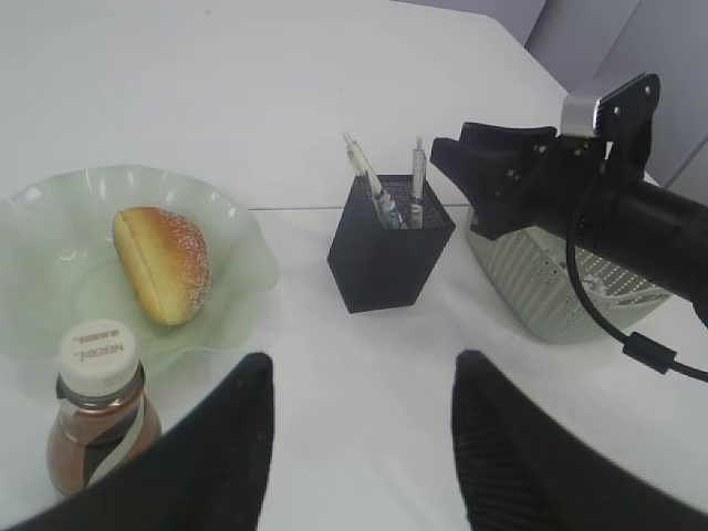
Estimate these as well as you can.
[INFO] estimated depth of the bottle seen at [106, 423]: 0.253 m
[INFO] estimated depth of the black pen holder seen at [382, 266]: 0.465 m
[INFO] Gripper-view vertical move to the bottle seen at [106, 423]: Down
